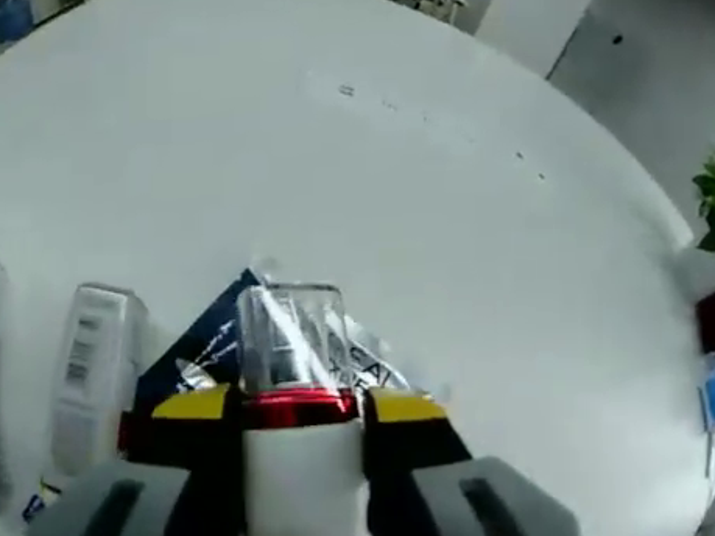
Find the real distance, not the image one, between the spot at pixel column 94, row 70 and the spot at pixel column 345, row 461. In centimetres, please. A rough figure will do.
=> 36 cm
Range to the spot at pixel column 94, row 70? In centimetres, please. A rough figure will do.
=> 19 cm
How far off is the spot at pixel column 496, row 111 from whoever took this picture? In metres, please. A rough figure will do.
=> 0.37 m
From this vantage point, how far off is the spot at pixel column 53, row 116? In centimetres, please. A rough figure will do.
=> 15 cm
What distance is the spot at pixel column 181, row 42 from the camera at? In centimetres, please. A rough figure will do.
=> 24 cm
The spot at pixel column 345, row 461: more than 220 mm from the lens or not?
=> no
